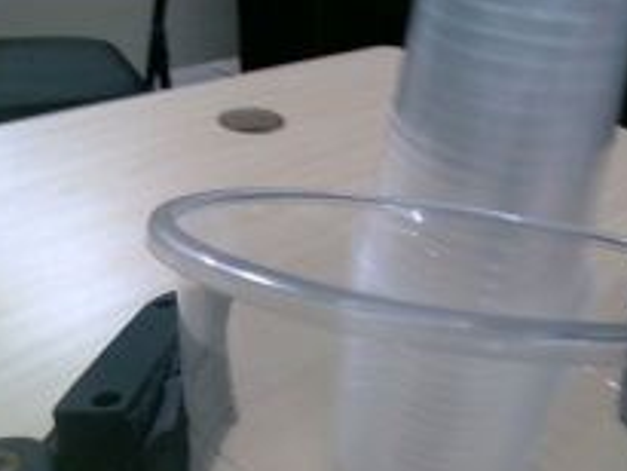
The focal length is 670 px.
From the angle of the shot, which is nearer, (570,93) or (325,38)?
(570,93)

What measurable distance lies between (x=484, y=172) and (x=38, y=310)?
22.6 centimetres

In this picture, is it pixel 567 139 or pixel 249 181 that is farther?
pixel 249 181

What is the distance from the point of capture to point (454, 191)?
0.160 m

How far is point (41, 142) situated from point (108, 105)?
7.5 centimetres

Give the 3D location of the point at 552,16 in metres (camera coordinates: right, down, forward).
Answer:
(0.051, -0.047, 0.142)

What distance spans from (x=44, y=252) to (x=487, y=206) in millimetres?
256

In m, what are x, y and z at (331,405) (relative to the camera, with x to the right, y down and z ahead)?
(0.002, 0.015, 0.059)

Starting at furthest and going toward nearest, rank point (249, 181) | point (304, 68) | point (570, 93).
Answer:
point (304, 68)
point (249, 181)
point (570, 93)

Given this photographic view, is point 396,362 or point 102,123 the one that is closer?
point 396,362

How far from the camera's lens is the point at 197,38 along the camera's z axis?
6.069ft

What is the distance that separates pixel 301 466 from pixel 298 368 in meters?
0.011

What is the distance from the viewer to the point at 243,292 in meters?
0.061

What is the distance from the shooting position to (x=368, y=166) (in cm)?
45.1

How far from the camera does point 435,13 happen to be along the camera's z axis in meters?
0.154

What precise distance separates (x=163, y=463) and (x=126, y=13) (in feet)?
5.292

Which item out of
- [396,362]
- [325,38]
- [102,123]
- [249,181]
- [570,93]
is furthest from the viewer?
[325,38]

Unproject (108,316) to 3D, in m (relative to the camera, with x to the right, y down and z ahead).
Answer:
(-0.091, 0.037, 0.303)

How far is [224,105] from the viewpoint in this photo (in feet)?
1.733

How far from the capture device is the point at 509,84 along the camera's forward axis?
14.8 cm

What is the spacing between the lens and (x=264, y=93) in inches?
21.91

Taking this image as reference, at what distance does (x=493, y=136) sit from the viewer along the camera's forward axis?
152mm
